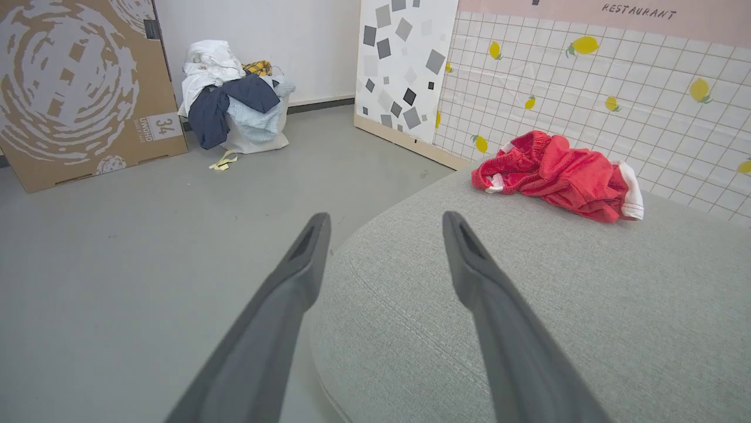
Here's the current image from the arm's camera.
the garment at 567,175 is the destination; in depth from the camera, the cardboard box at 90,122 goes closer
In this photo, the way the cardboard box at 90,122 must go, left or right, to reach the garment at 567,175 is right.
